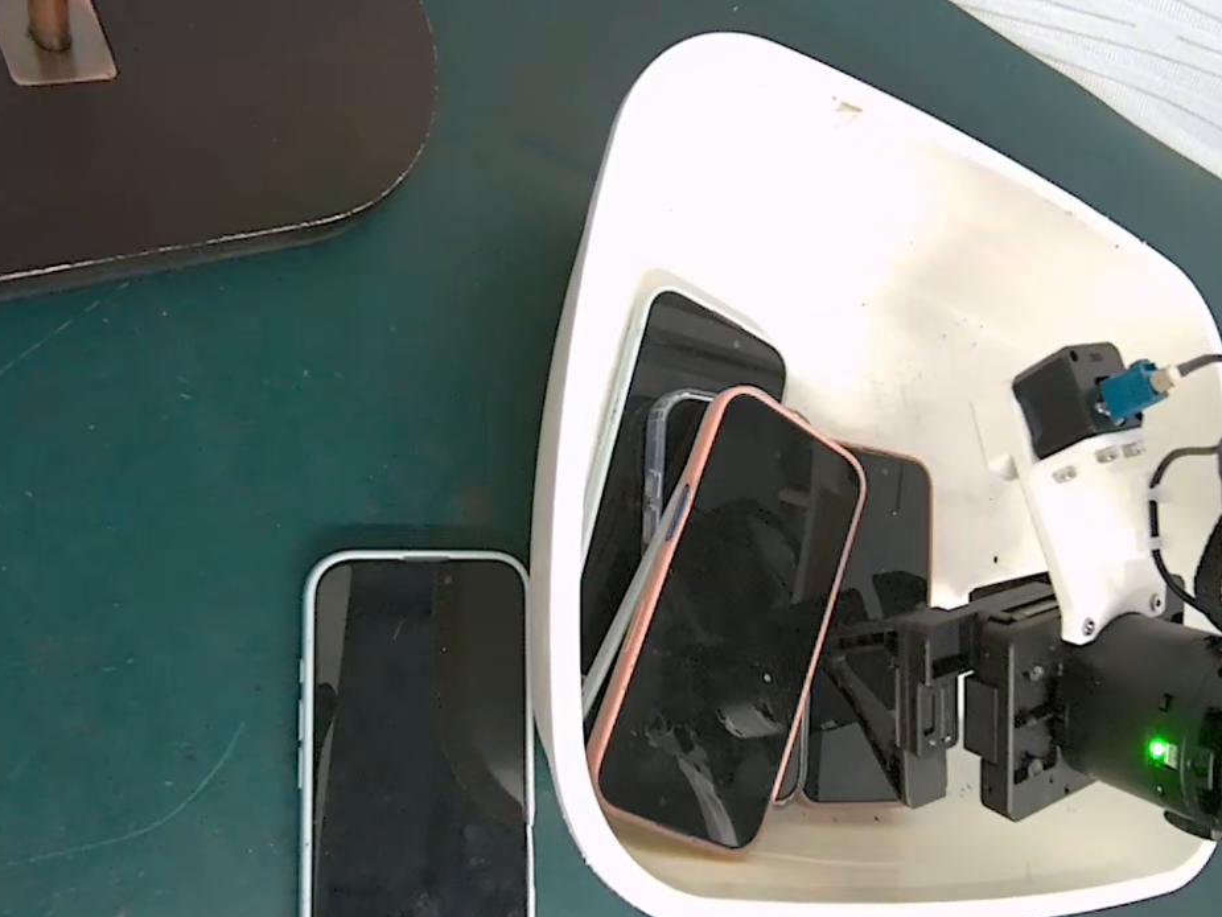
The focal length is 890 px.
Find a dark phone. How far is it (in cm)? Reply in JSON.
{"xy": [694, 728], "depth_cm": 30.3}
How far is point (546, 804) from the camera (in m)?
0.318
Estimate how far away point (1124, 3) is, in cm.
48.5
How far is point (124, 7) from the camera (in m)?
0.254
